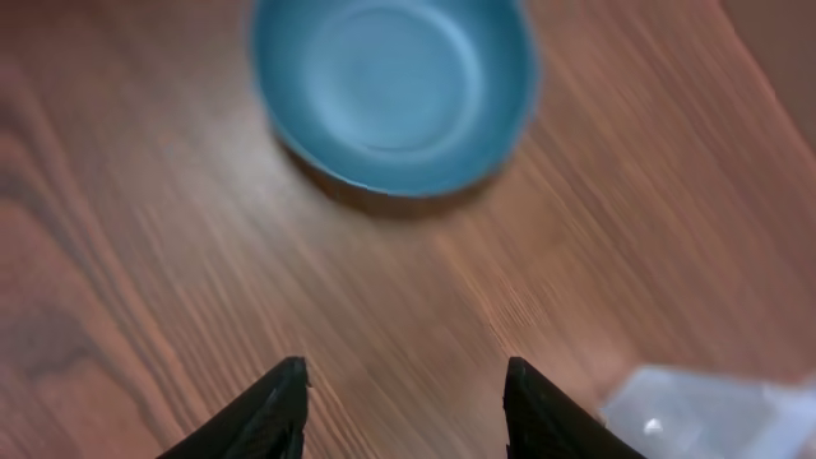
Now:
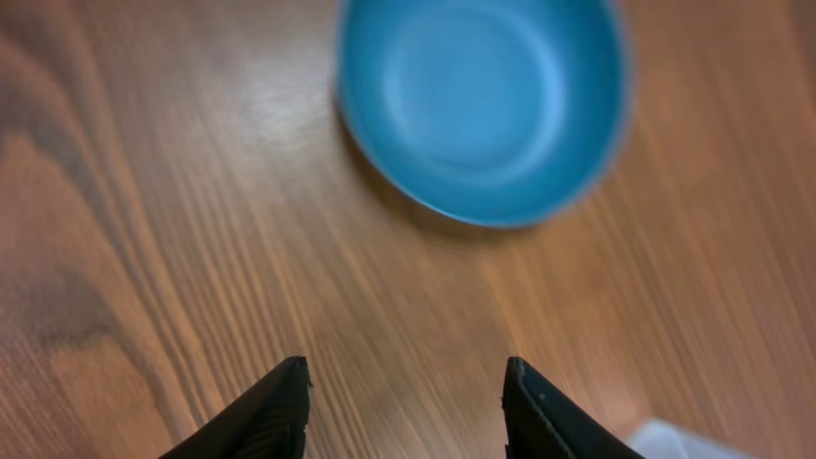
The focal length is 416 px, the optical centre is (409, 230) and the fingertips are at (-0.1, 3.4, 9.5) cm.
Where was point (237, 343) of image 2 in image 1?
[210, 347]
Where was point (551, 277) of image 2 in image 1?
[506, 239]
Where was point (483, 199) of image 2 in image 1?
[422, 174]
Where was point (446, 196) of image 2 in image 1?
[387, 177]
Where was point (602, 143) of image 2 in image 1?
[520, 97]
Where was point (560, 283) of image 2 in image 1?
[517, 244]
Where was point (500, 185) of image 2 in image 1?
[437, 158]
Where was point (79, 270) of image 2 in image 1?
[55, 302]
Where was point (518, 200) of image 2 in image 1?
[454, 168]
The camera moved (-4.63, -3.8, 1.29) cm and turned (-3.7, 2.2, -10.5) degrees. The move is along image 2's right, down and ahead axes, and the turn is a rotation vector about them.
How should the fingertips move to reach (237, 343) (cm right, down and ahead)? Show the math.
Same point in image 1: (210, 347)
Lens distortion: small
Corrected for the turn = (210, 347) rotated by (3.7, -2.2, 10.5) degrees = (177, 281)
Parallax in y = 281 - 343 = -62 px
Pixels from centre = 281 - 230 = 51 px
Depth = (focal length * move down - pixels from centre * move ahead) / parallax = (416 * (-3.8) - 51 * 1.29) / (-62) = (-1580.8 - 65.79) / (-62) = -1646.59 / (-62) = 26.6 cm
Right of the camera = (x - centre x) * depth / focal length = (237 - 409) * 26.6 / 416 = -11.0 cm
Down from the camera = (y - centre y) * depth / focal length = (343 - 230) * 26.6 / 416 = 7.2 cm
From the fingertips = (right, down, depth) - fingertips = (-11.0, 7.2, 26.6) - (-0.1, 3.4, 9.5) = (-10.9, 3.8, 17.1) cm
Would closing now pinch that exact spot? no
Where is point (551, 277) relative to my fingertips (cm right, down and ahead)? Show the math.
Same point in image 1: (506, 239)
Lens distortion: small
Corrected for the turn = (506, 239) rotated by (3.7, -2.2, 10.5) degrees = (489, 228)
Parallax in x = 489 - 551 = -62 px
Pixels from centre = 489 - 409 = 80 px
Depth = (focal length * move right - pixels from centre * move ahead) / parallax = (416 * (-4.63) - 80 * 1.29) / (-62) = (-1926.08 - 103.2) / (-62) = -2029.28 / (-62) = 32.7 cm
Right of the camera = (x - centre x) * depth / focal length = (551 - 409) * 32.7 / 416 = 11.2 cm
Down from the camera = (y - centre y) * depth / focal length = (277 - 230) * 32.7 / 416 = 3.7 cm
From the fingertips = (right, down, depth) - fingertips = (11.2, 3.7, 32.7) - (-0.1, 3.4, 9.5) = (11.3, 0.3, 23.2) cm
Would closing now pinch that exact spot? no
